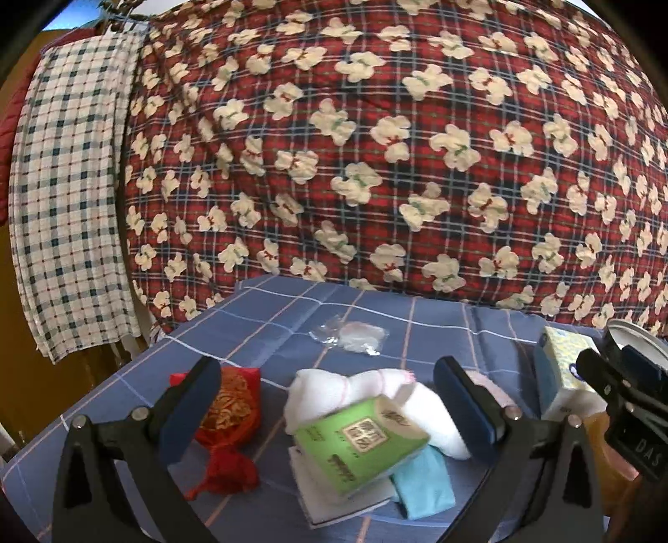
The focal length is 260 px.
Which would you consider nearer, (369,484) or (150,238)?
(369,484)

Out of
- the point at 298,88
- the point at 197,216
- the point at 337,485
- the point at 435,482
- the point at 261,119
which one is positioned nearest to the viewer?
the point at 337,485

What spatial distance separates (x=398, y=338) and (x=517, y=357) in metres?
0.17

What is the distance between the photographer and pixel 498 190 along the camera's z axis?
30.3 centimetres

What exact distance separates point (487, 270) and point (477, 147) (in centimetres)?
19.7

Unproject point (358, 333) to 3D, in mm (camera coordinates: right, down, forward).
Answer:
(36, 55, 291)

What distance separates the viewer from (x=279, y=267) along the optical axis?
1.685 ft

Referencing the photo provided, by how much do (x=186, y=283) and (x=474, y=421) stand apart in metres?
0.67

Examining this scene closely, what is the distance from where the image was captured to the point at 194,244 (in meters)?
0.54

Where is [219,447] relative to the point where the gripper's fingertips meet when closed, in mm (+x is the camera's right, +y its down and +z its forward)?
(-71, 73, 3)

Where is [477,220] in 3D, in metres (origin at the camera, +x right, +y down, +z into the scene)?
(0.231, -0.100, 0.334)

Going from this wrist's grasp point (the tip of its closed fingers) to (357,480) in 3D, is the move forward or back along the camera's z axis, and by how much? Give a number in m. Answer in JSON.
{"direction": "back", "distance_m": 0.031}

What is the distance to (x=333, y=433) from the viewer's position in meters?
0.13

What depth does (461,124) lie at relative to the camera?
11.13 inches

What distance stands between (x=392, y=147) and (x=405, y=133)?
31mm

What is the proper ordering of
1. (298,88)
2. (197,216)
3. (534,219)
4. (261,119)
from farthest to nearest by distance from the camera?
(197,216) → (261,119) → (298,88) → (534,219)

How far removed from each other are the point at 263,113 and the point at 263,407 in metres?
0.45

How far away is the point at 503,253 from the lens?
340 millimetres

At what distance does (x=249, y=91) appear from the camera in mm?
358

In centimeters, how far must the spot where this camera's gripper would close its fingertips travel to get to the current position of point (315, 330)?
17.7

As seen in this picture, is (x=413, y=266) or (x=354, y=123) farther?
(x=413, y=266)

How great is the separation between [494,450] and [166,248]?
71.3cm

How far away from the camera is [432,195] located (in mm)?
343

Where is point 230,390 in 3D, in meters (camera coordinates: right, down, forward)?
(-0.074, 0.080, 0.174)

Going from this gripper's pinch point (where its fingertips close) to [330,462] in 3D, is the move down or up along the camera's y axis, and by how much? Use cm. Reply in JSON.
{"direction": "down", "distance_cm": 5.6}

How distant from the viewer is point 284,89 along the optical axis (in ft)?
1.11
